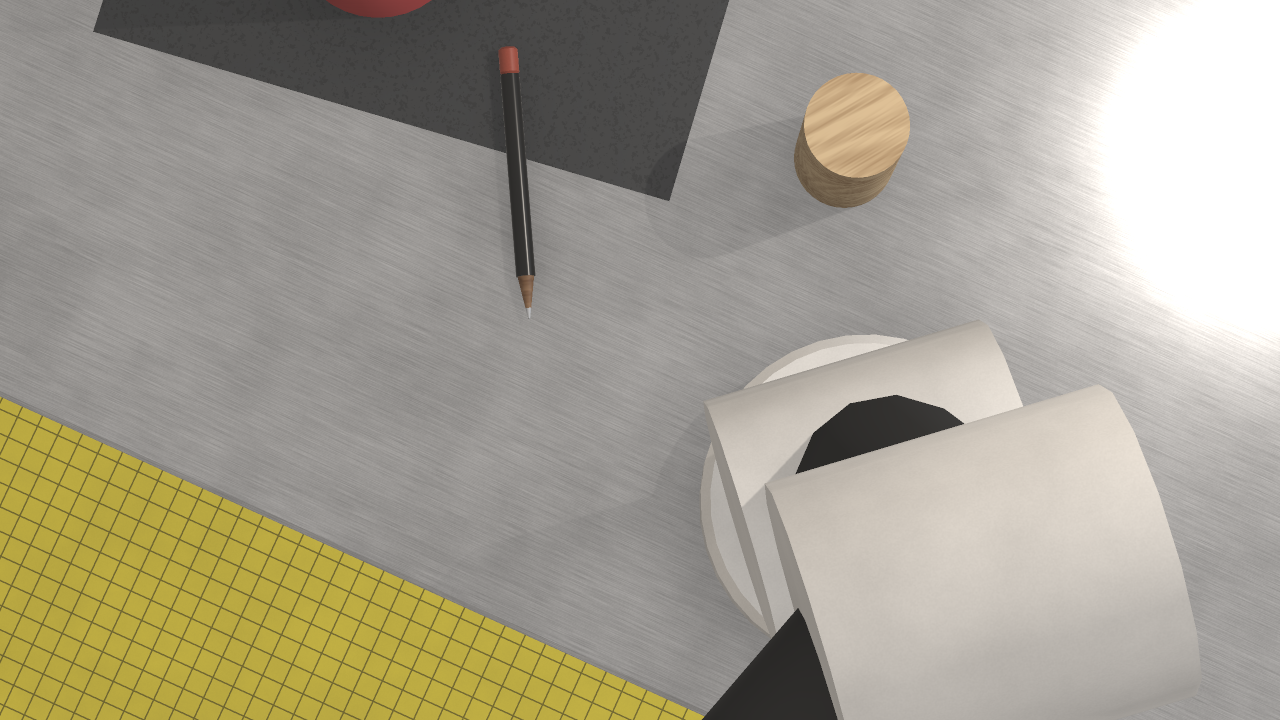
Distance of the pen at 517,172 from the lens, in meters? approx. 1.57 meters
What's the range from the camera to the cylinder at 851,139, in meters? approx. 1.49 meters
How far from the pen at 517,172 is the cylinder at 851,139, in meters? approx. 0.16 meters
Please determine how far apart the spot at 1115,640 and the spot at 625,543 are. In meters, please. approx. 0.44 meters
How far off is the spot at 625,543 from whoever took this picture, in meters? approx. 1.56 meters
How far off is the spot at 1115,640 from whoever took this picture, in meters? approx. 1.15 meters
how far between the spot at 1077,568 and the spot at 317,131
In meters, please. approx. 0.54 meters
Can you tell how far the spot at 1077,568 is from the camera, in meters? approx. 1.15 meters
